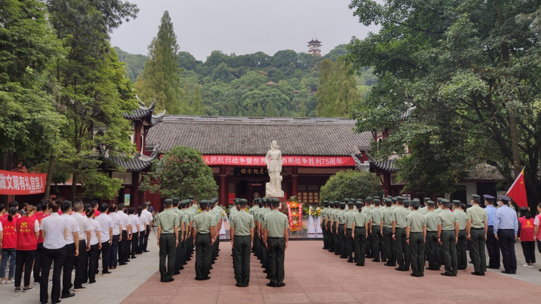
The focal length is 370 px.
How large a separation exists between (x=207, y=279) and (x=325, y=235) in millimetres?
5671

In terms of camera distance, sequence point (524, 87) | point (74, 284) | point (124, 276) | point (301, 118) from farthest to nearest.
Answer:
point (301, 118), point (524, 87), point (124, 276), point (74, 284)

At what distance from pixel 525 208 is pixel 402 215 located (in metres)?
3.13

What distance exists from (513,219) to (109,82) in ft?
43.2

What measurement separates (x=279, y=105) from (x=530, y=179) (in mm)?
53206

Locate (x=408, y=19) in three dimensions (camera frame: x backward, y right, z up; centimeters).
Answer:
(-1453, 544, 523)

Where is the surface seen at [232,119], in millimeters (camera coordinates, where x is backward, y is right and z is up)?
(-30047, -3123, 2681)

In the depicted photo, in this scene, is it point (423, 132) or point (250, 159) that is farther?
point (250, 159)

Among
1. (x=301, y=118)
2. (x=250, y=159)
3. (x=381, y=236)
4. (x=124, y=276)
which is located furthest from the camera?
(x=301, y=118)

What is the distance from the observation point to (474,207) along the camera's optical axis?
8148 millimetres

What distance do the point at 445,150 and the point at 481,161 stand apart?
50.9 inches

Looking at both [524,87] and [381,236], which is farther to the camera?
[524,87]

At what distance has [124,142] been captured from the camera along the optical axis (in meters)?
14.5

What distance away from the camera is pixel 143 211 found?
35.5ft

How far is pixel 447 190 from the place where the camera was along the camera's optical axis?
597 inches

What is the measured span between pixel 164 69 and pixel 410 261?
3082 centimetres

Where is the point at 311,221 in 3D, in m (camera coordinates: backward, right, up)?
(-15.06, 1.68, -2.87)

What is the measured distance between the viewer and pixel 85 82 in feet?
42.9

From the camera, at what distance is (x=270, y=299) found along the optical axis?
5.90 meters

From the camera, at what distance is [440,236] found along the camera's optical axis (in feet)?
26.2

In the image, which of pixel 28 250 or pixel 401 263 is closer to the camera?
pixel 28 250

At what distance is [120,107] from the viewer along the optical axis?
1488 cm

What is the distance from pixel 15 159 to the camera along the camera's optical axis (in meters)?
14.3
